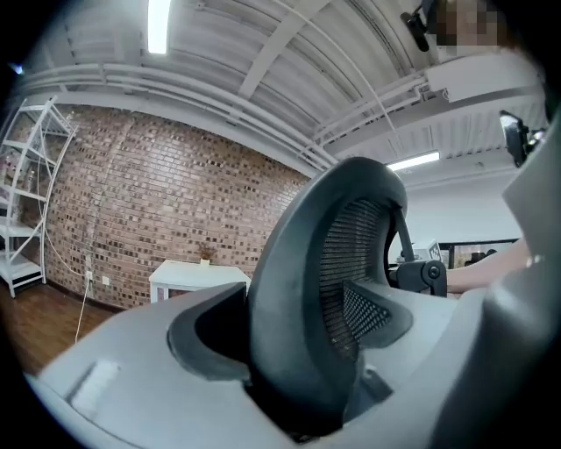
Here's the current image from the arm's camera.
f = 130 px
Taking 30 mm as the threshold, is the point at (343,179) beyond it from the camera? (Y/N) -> Y
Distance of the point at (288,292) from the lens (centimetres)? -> 6.1 cm
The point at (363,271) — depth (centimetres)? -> 10.1 cm
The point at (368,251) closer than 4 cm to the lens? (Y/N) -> N
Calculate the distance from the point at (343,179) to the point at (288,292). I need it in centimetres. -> 7.2 cm
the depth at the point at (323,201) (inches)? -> 2.8 in
